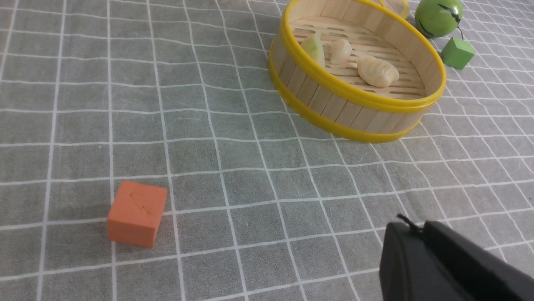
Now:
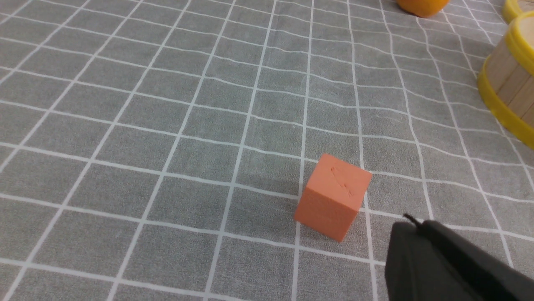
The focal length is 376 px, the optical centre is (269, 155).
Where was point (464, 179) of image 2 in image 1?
[253, 161]
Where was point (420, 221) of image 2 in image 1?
[216, 210]
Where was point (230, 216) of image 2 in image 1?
[47, 255]
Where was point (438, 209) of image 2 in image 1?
[232, 194]
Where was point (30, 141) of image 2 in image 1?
out of view
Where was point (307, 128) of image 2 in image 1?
[113, 144]
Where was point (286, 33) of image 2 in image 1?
[82, 37]
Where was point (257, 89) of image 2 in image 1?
[57, 112]
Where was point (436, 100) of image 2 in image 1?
[232, 89]
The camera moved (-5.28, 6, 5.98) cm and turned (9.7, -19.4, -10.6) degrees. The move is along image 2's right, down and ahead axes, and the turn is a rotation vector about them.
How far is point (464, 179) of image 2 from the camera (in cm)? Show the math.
In image 1: (253, 161)
Lens distortion: small
Corrected for the turn = (253, 161) rotated by (-9.7, 19.4, 10.6) degrees = (377, 237)
Parallax in x = 377 − 464 = -87 px
Pixels from centre = 377 − 269 = 108 px
Depth = (focal length × move right − pixels from centre × move ahead) / parallax = (376 × (-5.28) − 108 × 5.98) / (-87) = (-1985.28 − 645.84) / (-87) = -2631.12 / (-87) = 30.2 cm
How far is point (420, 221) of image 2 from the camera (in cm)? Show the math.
In image 1: (216, 210)
Lens distortion: small
Corrected for the turn = (216, 210) rotated by (-9.7, 19.4, 10.6) degrees = (329, 279)
Parallax in x = 329 − 420 = -91 px
Pixels from centre = 329 − 269 = 60 px
Depth = (focal length × move right − pixels from centre × move ahead) / parallax = (376 × (-5.28) − 60 × 5.98) / (-91) = (-1985.28 − 358.8) / (-91) = -2344.08 / (-91) = 25.8 cm
